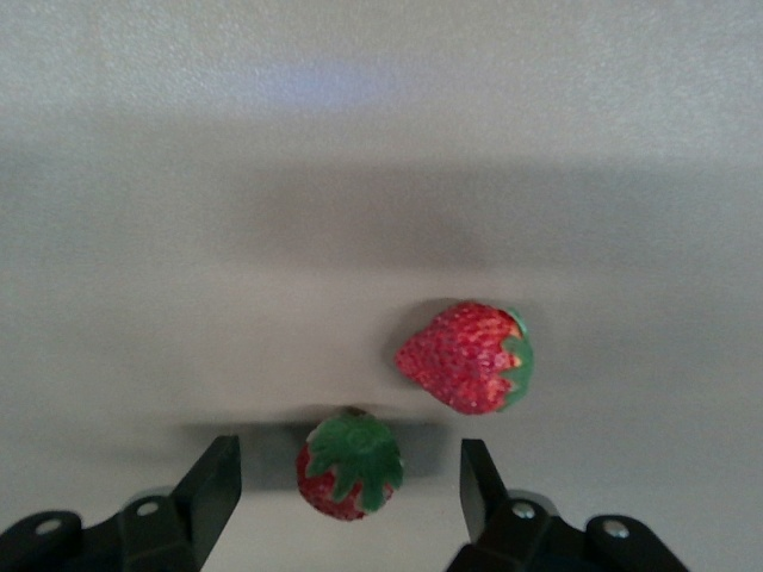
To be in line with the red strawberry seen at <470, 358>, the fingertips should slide 1.3 inches to the right.
